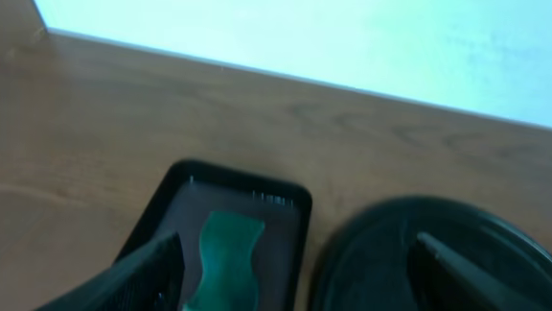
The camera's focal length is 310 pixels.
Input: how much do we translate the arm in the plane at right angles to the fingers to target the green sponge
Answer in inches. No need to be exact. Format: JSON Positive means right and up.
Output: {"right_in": -3, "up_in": -8}
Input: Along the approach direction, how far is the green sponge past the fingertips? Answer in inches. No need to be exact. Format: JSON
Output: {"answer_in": 6}
